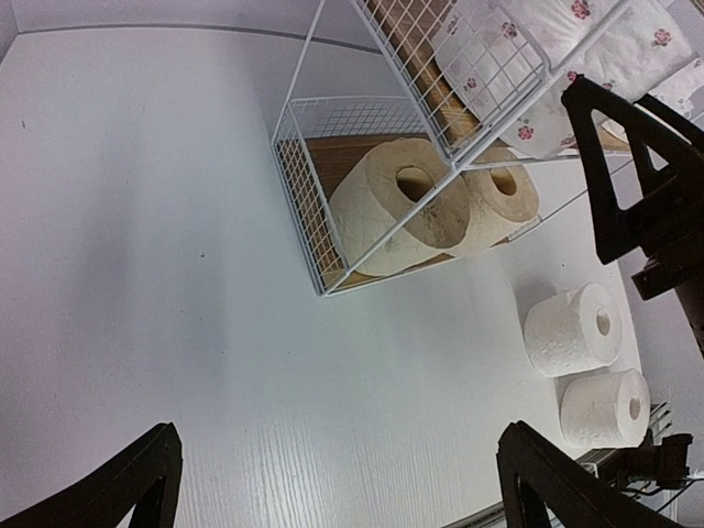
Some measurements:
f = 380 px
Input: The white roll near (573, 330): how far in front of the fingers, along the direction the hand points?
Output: approximately 25.4 centimetres
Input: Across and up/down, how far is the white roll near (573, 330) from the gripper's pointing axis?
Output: right: 28.1 centimetres, then down: 15.9 centimetres
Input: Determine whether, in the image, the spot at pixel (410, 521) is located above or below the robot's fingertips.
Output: below
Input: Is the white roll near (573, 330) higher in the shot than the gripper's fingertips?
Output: yes
